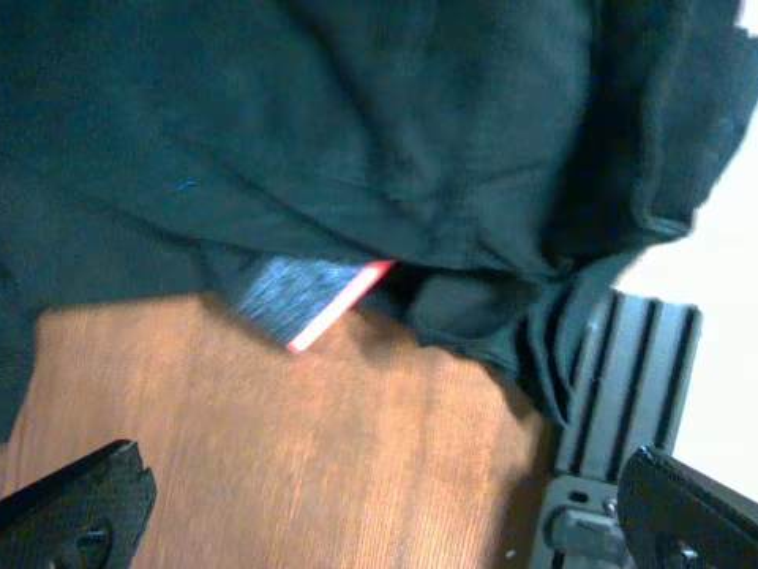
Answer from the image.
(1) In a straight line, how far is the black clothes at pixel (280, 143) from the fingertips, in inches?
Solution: Around 8.0 inches
